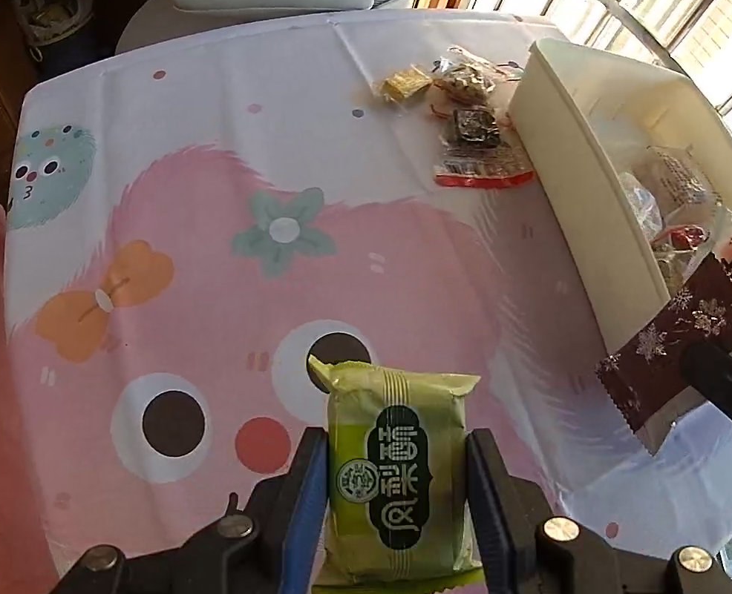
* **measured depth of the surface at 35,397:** 248 millimeters
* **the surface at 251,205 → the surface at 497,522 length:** 294 millimeters
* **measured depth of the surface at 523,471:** 277 millimeters
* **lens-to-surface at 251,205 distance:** 326 millimeters
